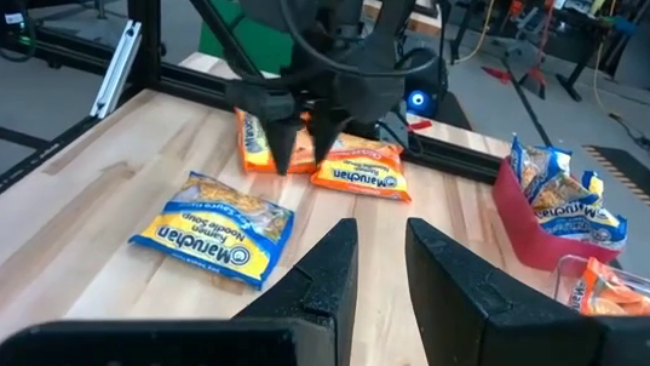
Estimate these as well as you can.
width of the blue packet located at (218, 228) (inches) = 5.3
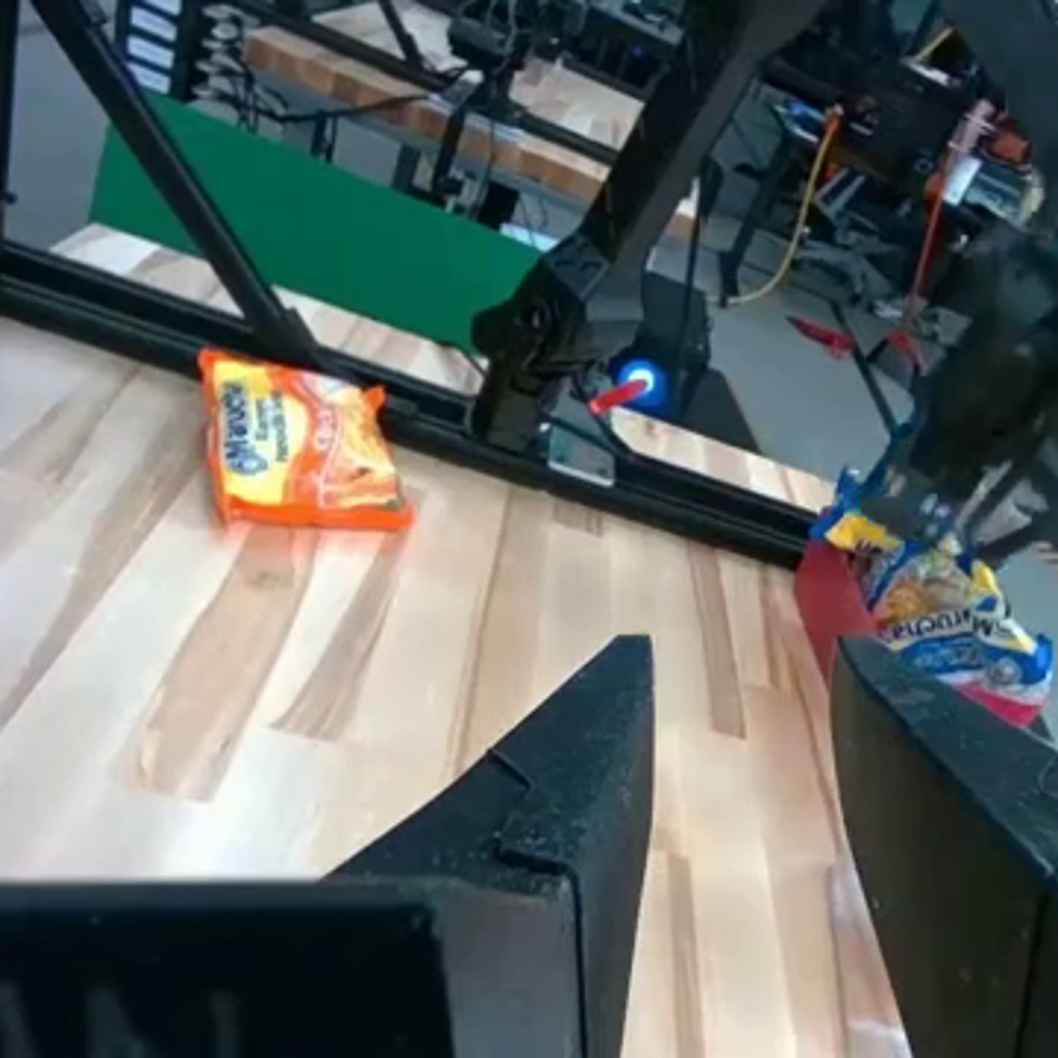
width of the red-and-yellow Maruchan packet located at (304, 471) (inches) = 4.0
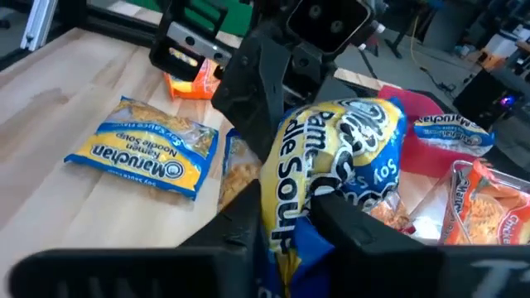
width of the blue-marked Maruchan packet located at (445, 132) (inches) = 2.4
